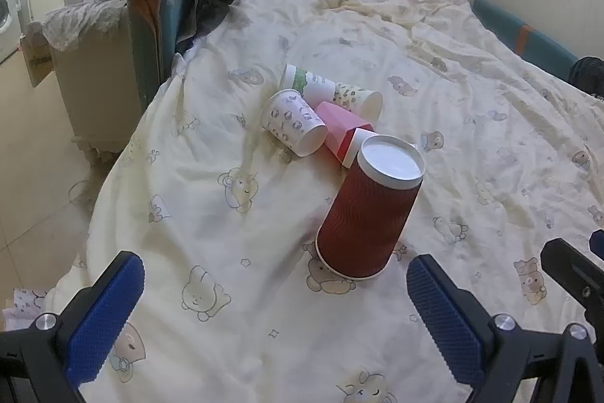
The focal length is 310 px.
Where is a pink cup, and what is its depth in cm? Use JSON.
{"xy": [343, 126], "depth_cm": 38.9}
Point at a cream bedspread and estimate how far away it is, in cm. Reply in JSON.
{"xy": [253, 347], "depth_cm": 21.3}
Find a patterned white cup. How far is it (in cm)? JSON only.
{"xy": [295, 123], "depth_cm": 38.3}
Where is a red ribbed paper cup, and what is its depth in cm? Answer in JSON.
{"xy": [366, 219], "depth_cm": 25.2}
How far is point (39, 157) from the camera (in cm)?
102.7
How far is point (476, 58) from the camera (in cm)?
78.4
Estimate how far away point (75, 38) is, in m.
0.62
